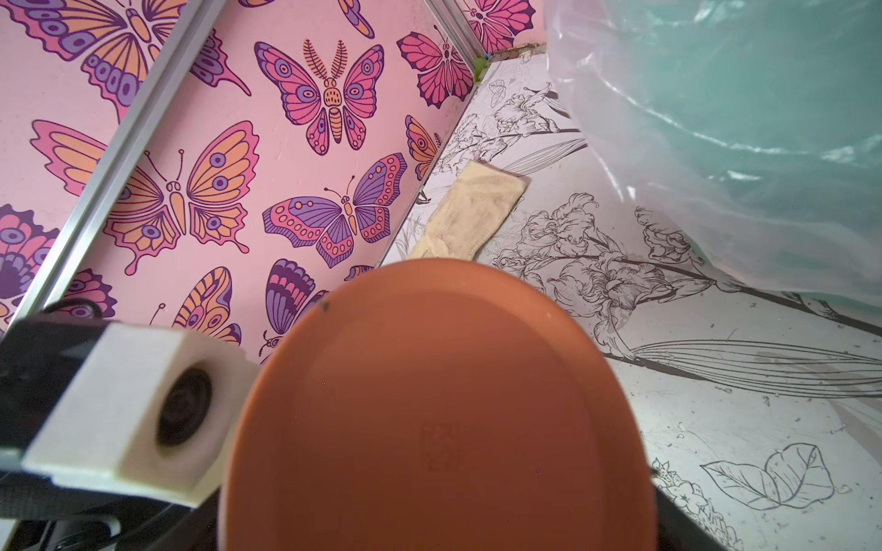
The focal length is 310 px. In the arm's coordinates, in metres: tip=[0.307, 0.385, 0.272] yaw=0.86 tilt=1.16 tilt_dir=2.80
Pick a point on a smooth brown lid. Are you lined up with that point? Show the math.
Smooth brown lid: at (436, 425)
Where the gripper would land if it went straight down: (435, 446)
Error right in the picture: about 0.023 m
Error up in the picture: about 0.000 m
Picture right, in the arm's axes = (cos(yaw), sin(yaw)) = (cos(0.86), sin(0.86)) = (0.652, 0.758)
Picture up, in the arm's axes = (-sin(yaw), cos(yaw)) = (-0.758, 0.652)
Move = error right * picture right + error up * picture up = 0.023 * (0.652, 0.758) + 0.000 * (-0.758, 0.652) = (0.015, 0.017) m
Target = tip + move = (0.307, 0.385) + (0.015, 0.017) = (0.322, 0.402) m
Distance to move = sqrt(0.015^2 + 0.017^2) = 0.023 m
Lined up (within 0.02 m)? 0.023 >= 0.02, so no
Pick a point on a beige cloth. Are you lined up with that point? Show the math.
Beige cloth: at (482, 196)
Where the gripper would land if it went straight down: (435, 446)
Error right in the picture: about -0.101 m, ignoring height (the point only appears right of the landing spot because of the viewpoint)
Error up in the picture: about 0.342 m
Picture right, in the arm's axes = (cos(yaw), sin(yaw)) = (cos(0.86), sin(0.86)) = (0.652, 0.758)
Picture up, in the arm's axes = (-sin(yaw), cos(yaw)) = (-0.758, 0.652)
Move = error right * picture right + error up * picture up = -0.101 * (0.652, 0.758) + 0.342 * (-0.758, 0.652) = (-0.325, 0.146) m
Target = tip + move = (0.307, 0.385) + (-0.325, 0.146) = (-0.018, 0.531) m
Distance to move = sqrt((-0.325)^2 + 0.146^2) = 0.356 m
Lined up (within 0.02 m)? 0.356 >= 0.02, so no
